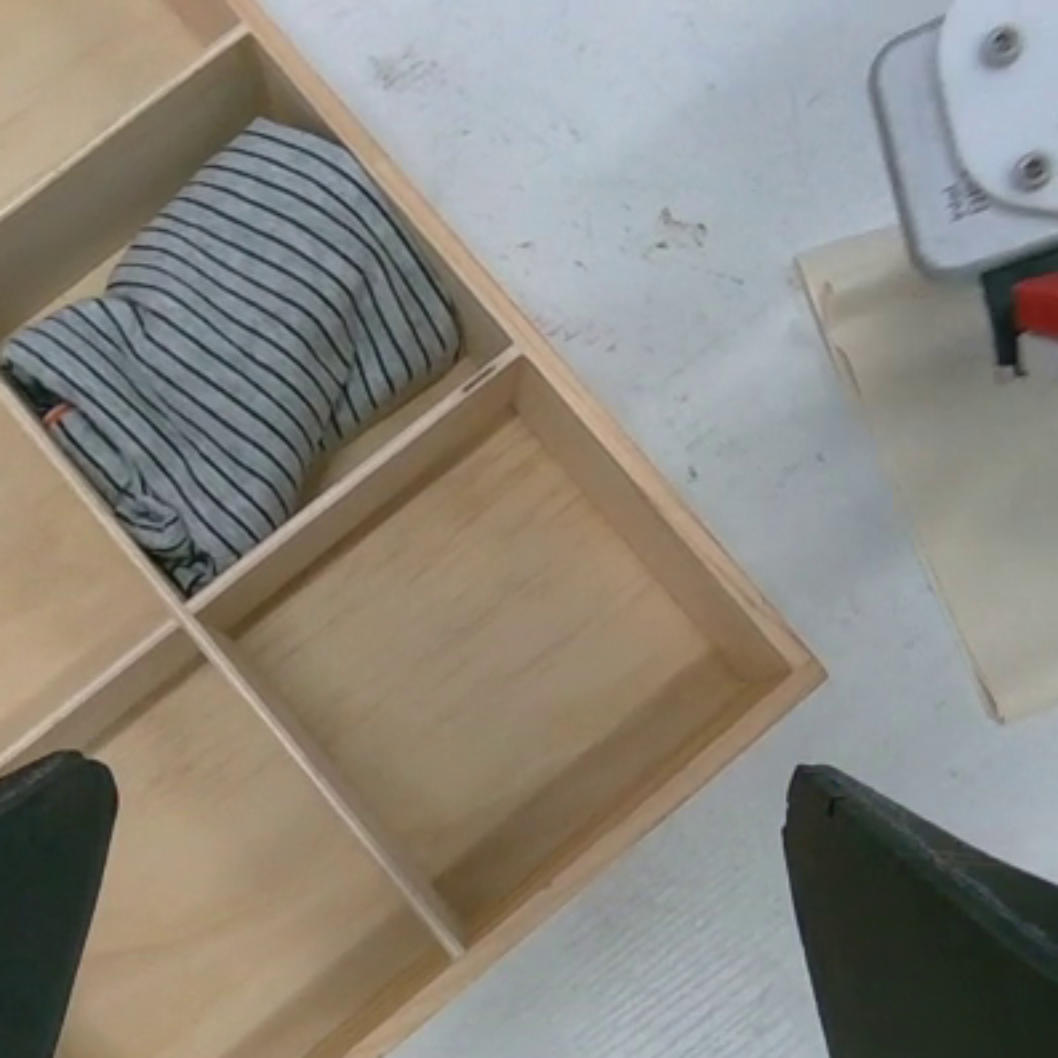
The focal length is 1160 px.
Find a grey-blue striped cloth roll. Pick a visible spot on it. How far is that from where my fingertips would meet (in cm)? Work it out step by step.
Where the fingertips would meet: pixel (441, 786), depth ≈ 14.9 cm
Grey-blue striped cloth roll: pixel (265, 331), depth ≈ 28.9 cm
Ahead = object depth − fingertip depth = 28.9 − 14.9 = 14.0 cm
Right of the fingertips ≈ -4.9 cm
Down from the fingertips ≈ -9.8 cm
Distance = √(ahead² + right² + down²) = √(14.0² + (-4.9)² + (-9.8)²) = 17.8 cm
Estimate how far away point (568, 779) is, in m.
0.326
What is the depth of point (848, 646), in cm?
33.5
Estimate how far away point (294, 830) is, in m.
0.323
